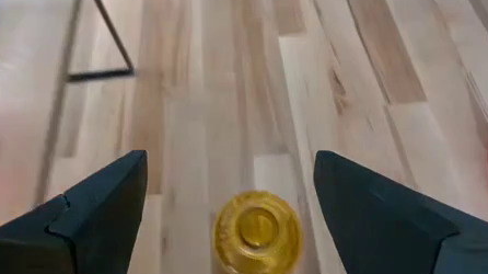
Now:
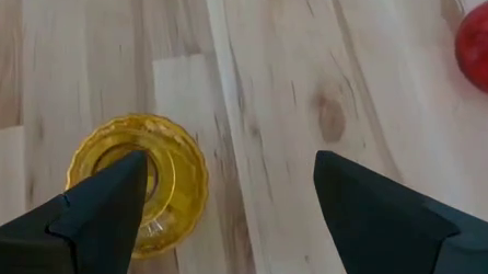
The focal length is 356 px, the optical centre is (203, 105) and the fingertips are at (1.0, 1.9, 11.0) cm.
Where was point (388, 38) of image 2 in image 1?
[433, 151]
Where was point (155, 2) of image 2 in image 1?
[256, 115]
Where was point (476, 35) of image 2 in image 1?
out of view
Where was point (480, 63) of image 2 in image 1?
out of view
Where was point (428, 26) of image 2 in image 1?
[466, 144]
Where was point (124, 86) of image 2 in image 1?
[232, 172]
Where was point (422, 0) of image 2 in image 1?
[461, 123]
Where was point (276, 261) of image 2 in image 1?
out of view
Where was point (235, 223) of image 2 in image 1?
out of view
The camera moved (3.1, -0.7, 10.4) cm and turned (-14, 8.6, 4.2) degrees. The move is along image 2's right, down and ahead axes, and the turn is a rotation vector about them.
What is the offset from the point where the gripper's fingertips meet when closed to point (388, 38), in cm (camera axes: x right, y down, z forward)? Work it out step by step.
Same point in image 1: (433, 151)
Lens distortion: small
Without the rotation = (433, 151) rotated by (14, -8.6, -4.2) degrees = (364, 49)
Parallax in x = 364 - 388 = -24 px
Pixels from centre = 364 - 203 = 161 px
Depth = (focal length * move right - pixels from centre * move ahead) / parallax = (356 * 3.1 - 161 * 10.4) / (-24) = (1103.6 - 1674.4) / (-24) = -570.8 / (-24) = 23.8 cm
Right of the camera = (x - centre x) * depth / focal length = (388 - 203) * 23.8 / 356 = 12.4 cm
Down from the camera = (y - centre y) * depth / focal length = (38 - 105) * 23.8 / 356 = -4.5 cm
Offset = (right, down, depth) - fingertips = (12.4, -4.5, 23.8) - (1.0, 1.9, 11.0) = (11.4, -6.4, 12.8) cm
Between the fingers? no
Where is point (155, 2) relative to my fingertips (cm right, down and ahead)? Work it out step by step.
Same point in image 1: (256, 115)
Lens distortion: small
Without the rotation = (256, 115) rotated by (14, -8.6, -4.2) degrees = (200, 25)
Parallax in x = 200 - 155 = 45 px
Pixels from centre = 200 - 203 = -3 px
Depth = (focal length * move right - pixels from centre * move ahead) / parallax = (356 * 3.1 - (-3) * 10.4) / 45 = (1103.6 - (-31.2)) / 45 = 1134.8 / 45 = 25.2 cm
Right of the camera = (x - centre x) * depth / focal length = (155 - 203) * 25.2 / 356 = -3.4 cm
Down from the camera = (y - centre y) * depth / focal length = (2 - 105) * 25.2 / 356 = -7.3 cm
Offset = (right, down, depth) - fingertips = (-3.4, -7.3, 25.2) - (1.0, 1.9, 11.0) = (-4.4, -9.2, 14.2) cm
Between the fingers? no
